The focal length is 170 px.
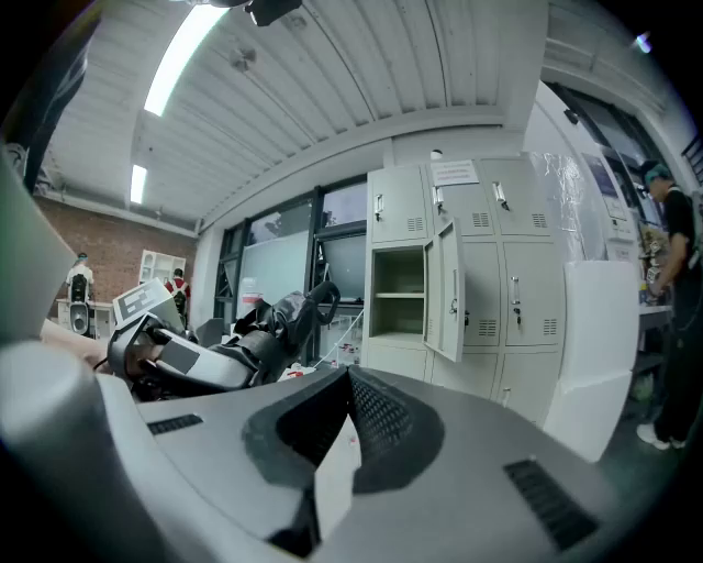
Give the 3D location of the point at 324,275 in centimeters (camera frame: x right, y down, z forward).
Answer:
(-32.0, -6.3, 190.1)

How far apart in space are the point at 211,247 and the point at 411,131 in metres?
4.04

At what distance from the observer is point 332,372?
0.328ft

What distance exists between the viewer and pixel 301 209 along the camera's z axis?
2.20 metres

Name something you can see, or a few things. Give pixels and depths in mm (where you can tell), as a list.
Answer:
- person (685, 297)
- umbrella (281, 321): 175 mm

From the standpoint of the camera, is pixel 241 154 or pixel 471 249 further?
pixel 241 154

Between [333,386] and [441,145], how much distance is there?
1.81m

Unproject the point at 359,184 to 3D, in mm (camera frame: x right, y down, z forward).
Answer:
(91, -1182, 1861)

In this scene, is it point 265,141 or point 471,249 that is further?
point 265,141

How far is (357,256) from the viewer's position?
1.75 meters

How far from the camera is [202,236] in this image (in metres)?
3.26

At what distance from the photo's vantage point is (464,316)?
15.72 inches

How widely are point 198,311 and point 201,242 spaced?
5.713 feet

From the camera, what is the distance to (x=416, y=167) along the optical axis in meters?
0.74

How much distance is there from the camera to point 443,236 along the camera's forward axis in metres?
0.52

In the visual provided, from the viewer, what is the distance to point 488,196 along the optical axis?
0.57 meters

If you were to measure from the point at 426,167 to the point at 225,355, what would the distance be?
1009 millimetres

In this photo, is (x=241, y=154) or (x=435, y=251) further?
(x=241, y=154)
